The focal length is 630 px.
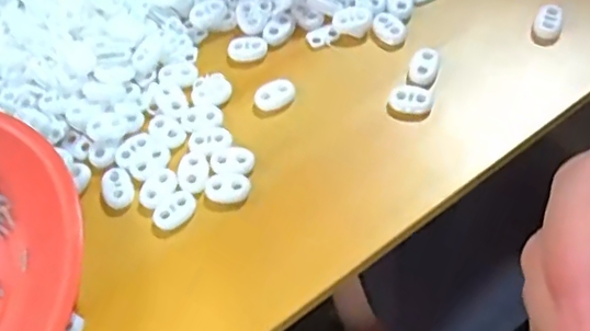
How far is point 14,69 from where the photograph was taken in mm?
357

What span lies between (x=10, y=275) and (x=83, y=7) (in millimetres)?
161

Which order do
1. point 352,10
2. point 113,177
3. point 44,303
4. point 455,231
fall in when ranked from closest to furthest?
point 44,303 → point 113,177 → point 352,10 → point 455,231

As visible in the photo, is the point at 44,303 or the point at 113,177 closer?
the point at 44,303

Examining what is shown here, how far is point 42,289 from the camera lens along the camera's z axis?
11.69 inches

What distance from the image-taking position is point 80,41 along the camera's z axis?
357 mm

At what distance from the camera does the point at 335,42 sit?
1.179 feet

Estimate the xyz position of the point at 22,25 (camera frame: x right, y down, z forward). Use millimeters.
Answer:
(-159, -81, 367)

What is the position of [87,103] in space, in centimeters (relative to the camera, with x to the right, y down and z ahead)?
(-11.2, -3.3, 34.0)

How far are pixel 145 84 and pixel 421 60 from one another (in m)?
0.153

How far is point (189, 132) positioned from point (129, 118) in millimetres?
33

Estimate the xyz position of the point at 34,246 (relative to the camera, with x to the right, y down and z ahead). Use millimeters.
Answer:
(-128, 40, 309)

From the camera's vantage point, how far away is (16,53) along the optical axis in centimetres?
36.0

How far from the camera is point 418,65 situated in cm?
33.7

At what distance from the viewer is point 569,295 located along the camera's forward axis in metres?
0.130

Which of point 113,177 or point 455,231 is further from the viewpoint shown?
point 455,231

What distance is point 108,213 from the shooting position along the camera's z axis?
0.319 m

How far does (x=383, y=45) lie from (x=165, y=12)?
0.427 ft

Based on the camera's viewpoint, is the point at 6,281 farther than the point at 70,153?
No

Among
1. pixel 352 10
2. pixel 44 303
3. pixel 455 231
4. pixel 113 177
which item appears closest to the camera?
pixel 44 303

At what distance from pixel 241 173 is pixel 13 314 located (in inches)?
4.93

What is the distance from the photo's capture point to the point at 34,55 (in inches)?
14.01
